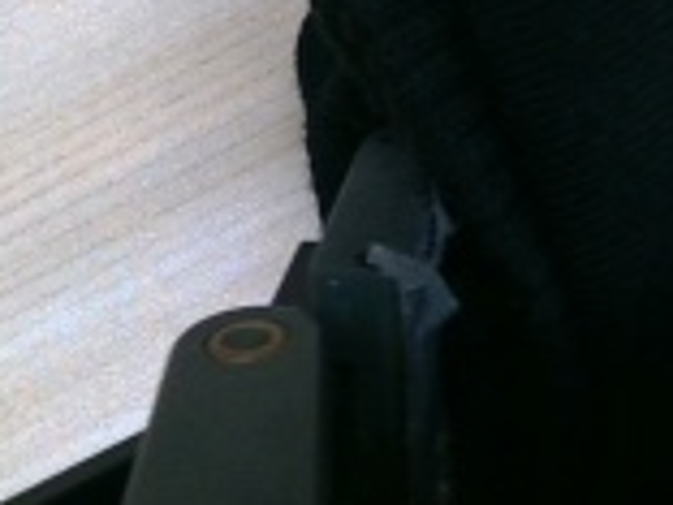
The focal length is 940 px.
Input: Could you estimate how far the folded black cloth at pixel <644, 62> is from the camera?
a. 3.1 in
b. 1.5 in
Output: a.
Input: How far away does the black knit cloth at pixel <640, 127> sit from the point where this was shot?
a. 3.2 in
b. 5.7 in
c. 1.0 in
d. 1.8 in
Output: a.
Input: What's the depth to the spot at <122, 110>?
a. 5.0 in
b. 8.8 in
Output: a.
Input: Estimate depth: the spot at <179, 213>.
a. 1.4 in
b. 2.7 in
c. 5.0 in
d. 9.5 in
Output: c.
Input: Check: the spot at <636, 196> nearer than 2 in to camera?
a. Yes
b. No
Output: b.
